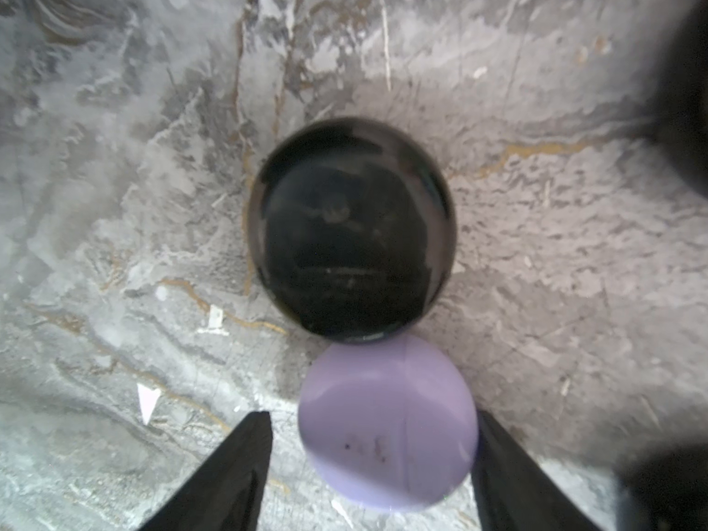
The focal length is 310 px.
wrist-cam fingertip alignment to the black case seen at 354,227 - 0 cm to the left, 6 cm up
